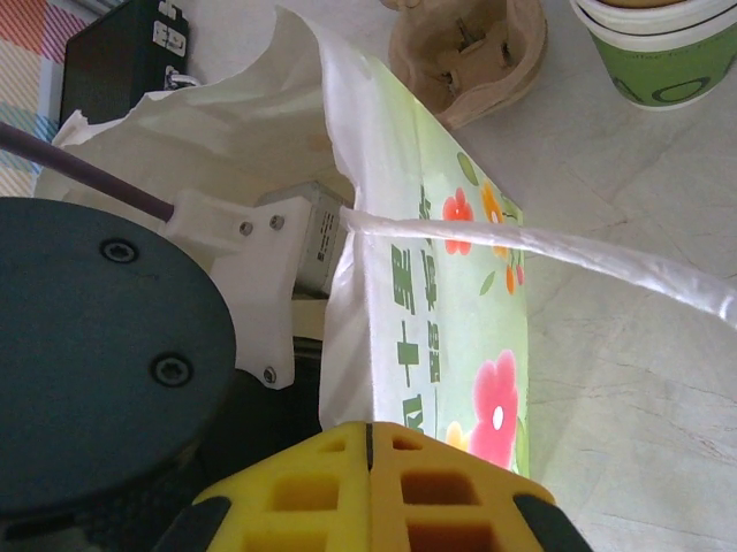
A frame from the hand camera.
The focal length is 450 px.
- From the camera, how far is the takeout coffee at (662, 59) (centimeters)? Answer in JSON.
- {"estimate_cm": 21.3}
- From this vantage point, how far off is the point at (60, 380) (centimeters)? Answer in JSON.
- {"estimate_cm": 6.5}
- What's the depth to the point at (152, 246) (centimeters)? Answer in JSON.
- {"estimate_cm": 8.9}
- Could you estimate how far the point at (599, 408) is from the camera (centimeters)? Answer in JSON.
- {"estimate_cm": 28.9}
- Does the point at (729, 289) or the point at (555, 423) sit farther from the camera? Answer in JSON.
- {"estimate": "point at (555, 423)"}
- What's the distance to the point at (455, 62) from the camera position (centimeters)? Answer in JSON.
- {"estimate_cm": 35.1}
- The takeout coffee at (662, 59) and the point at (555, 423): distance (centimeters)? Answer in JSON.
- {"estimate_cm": 22.2}
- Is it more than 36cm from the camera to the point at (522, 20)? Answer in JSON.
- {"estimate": false}
